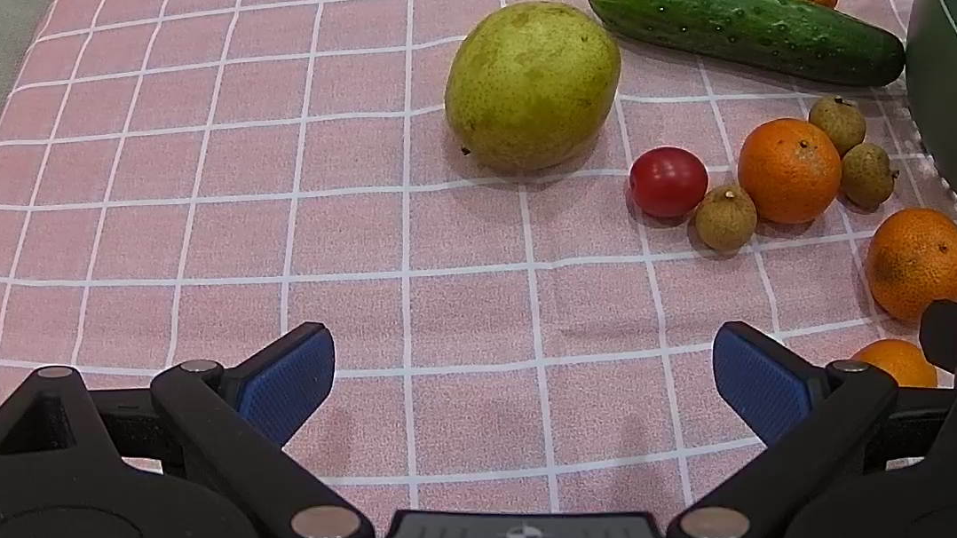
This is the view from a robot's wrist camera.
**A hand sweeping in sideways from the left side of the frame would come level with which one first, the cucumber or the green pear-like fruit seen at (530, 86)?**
the green pear-like fruit

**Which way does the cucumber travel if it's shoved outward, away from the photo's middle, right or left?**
right

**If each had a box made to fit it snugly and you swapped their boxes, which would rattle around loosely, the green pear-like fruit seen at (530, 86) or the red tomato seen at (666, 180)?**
the red tomato

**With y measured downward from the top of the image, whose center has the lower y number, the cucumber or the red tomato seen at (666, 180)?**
the cucumber

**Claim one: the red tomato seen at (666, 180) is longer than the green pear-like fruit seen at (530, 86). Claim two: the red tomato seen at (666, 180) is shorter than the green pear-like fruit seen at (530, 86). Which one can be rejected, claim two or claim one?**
claim one

